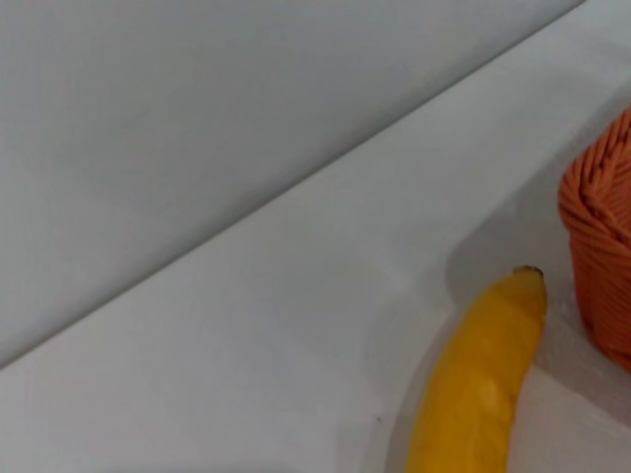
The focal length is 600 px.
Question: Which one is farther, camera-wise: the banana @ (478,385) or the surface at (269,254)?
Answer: surface at (269,254)

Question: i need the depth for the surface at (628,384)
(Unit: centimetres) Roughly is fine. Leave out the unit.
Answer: 30

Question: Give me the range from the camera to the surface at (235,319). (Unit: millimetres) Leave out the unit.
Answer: 322

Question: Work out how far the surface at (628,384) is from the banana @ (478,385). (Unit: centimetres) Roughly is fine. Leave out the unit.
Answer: 9

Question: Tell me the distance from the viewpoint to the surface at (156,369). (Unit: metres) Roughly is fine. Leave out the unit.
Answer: 0.30

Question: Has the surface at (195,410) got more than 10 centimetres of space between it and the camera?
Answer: yes

